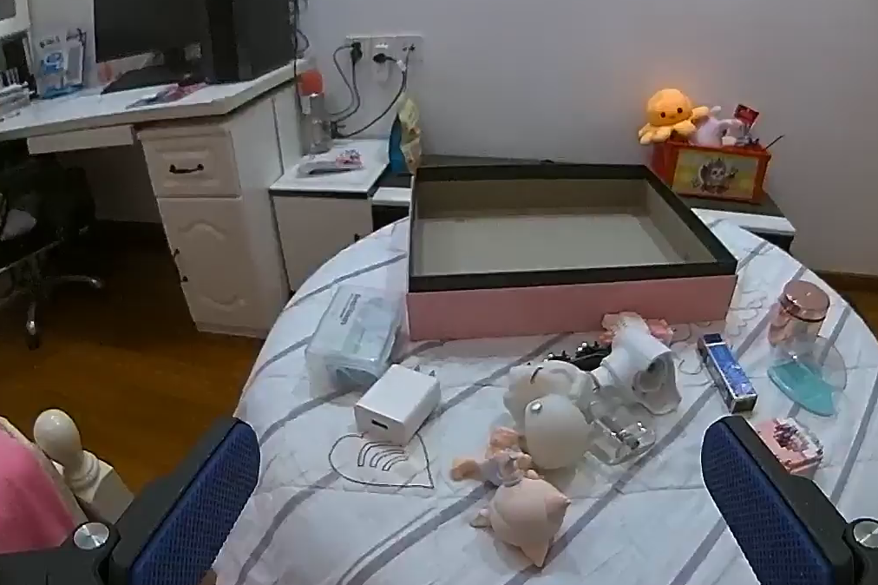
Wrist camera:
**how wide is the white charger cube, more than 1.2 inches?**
Yes.

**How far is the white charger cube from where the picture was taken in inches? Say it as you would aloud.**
Thirteen inches.

